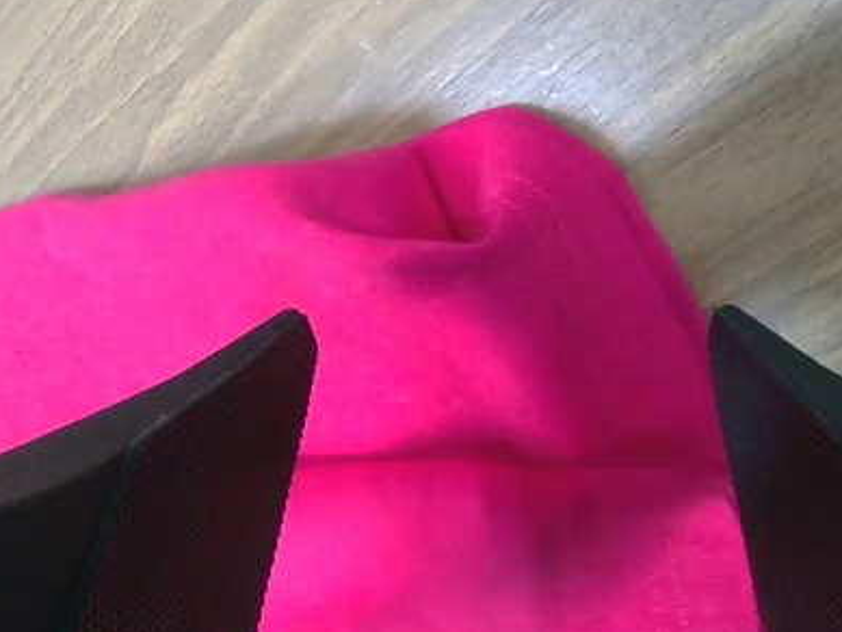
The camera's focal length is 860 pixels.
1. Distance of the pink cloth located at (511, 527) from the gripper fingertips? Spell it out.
Seven centimetres
